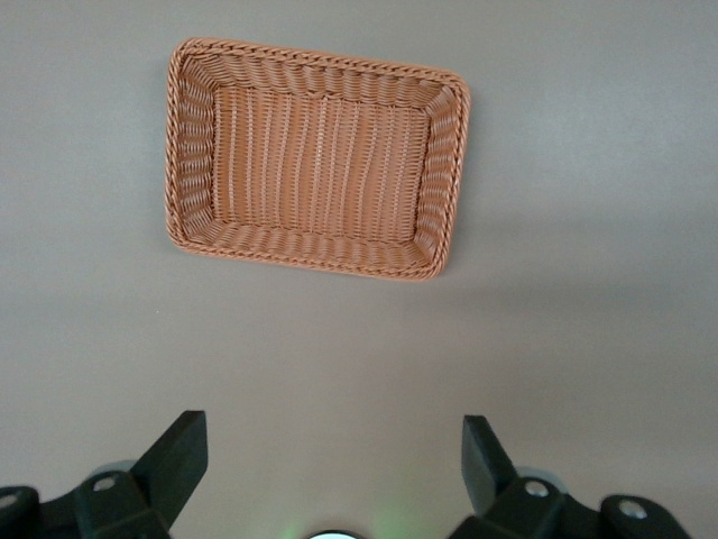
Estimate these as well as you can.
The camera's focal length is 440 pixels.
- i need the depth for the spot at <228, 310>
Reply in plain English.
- The range from the camera to the spot at <228, 310> is 60.9cm.
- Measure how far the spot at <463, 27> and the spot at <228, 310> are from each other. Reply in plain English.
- A straight line from the spot at <463, 27> to the spot at <228, 310> would be 47.9cm long.
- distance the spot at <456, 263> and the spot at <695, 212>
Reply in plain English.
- distance from the spot at <456, 263> to the spot at <695, 212> is roughly 32.6cm
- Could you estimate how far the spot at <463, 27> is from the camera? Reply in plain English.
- The depth of the spot at <463, 27> is 53.0cm.
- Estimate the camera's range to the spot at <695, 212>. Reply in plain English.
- The spot at <695, 212> lies at roughly 57.7cm from the camera.
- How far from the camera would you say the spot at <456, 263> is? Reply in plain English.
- Relative to the camera, the spot at <456, 263> sits at a depth of 59.2cm.
